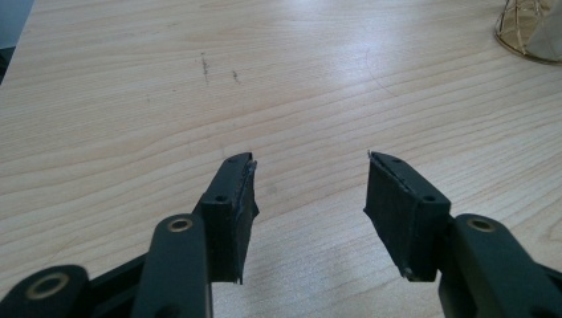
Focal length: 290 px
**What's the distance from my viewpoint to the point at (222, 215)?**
about 74 mm

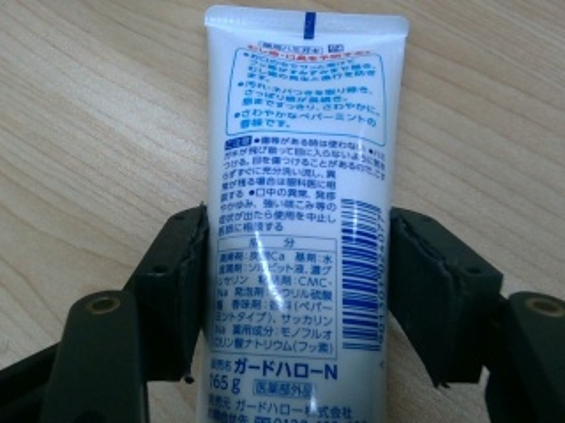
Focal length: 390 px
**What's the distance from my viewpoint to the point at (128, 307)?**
about 62 mm

